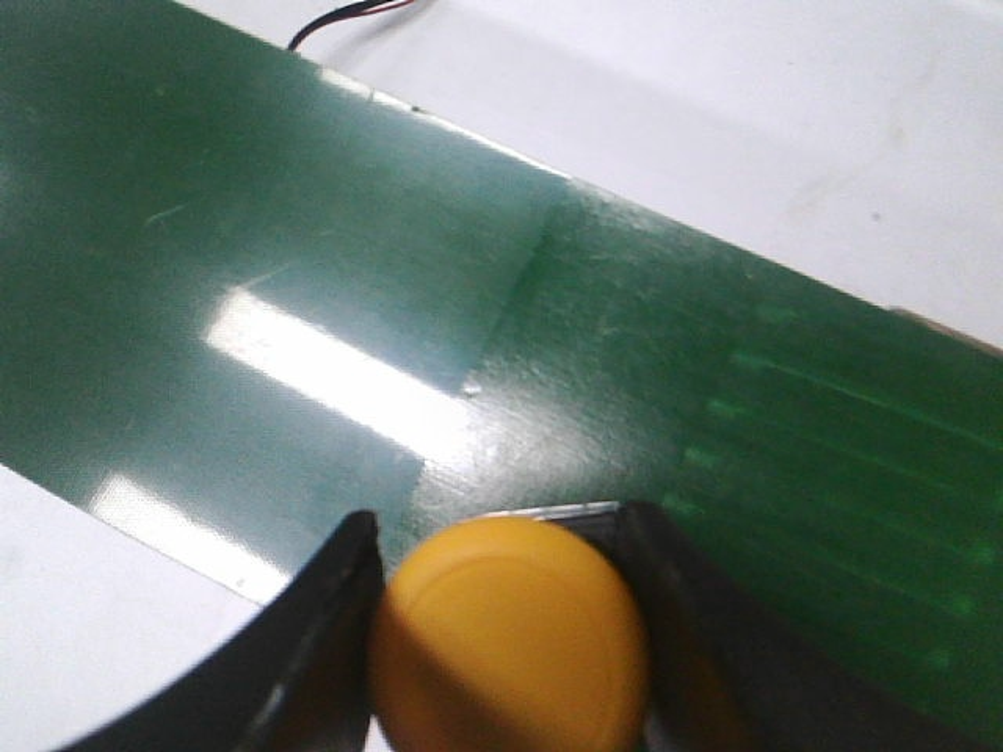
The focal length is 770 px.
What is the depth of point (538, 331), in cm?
21.9
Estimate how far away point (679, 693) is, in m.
0.084
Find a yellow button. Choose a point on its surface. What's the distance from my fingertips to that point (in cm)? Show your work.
Where the fingertips would meet: pixel (516, 569), depth ≈ 11.7 cm
Yellow button: pixel (506, 641), depth ≈ 9.3 cm
Forward = object depth − fingertip depth = 9.3 − 11.7 = -2.4 cm
Right of the fingertips ≈ -0.2 cm
Down from the fingertips ≈ 0.2 cm
Distance = √(forward² + right² + down²) = √((-2.4)² + (-0.2)² + 0.2²) = 2.4 cm
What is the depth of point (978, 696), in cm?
19.2
